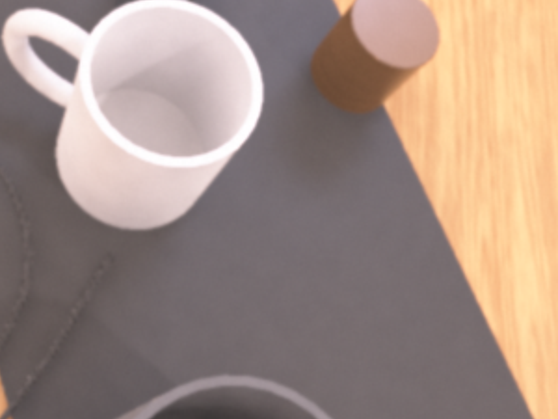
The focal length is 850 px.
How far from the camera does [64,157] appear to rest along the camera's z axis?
0.358 m

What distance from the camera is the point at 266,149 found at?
413 mm

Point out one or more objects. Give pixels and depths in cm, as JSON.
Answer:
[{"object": "mug", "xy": [151, 99], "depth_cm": 39.6}, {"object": "cylinder", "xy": [374, 49], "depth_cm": 39.1}]

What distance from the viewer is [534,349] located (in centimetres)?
43.3

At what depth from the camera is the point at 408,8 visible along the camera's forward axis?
1.331 ft

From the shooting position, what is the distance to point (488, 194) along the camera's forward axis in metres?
0.453
